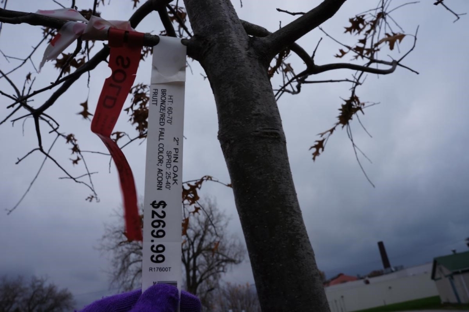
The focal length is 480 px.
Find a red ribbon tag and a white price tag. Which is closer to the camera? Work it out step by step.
Red ribbon tag: at (111, 112), depth ≈ 38.9 cm
White price tag: at (164, 167), depth ≈ 34.7 cm
Compare the depths: 34.7 < 38.9
Closer: white price tag
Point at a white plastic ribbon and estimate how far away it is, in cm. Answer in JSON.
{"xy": [76, 30], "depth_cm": 40.4}
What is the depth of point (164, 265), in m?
0.33
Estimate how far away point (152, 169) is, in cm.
34.6
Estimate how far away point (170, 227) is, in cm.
33.5
